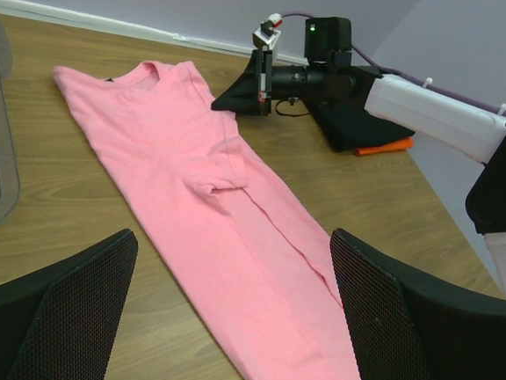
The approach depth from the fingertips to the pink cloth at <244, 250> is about 15.3 cm.
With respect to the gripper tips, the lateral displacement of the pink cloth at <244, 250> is 0.5 cm to the right.
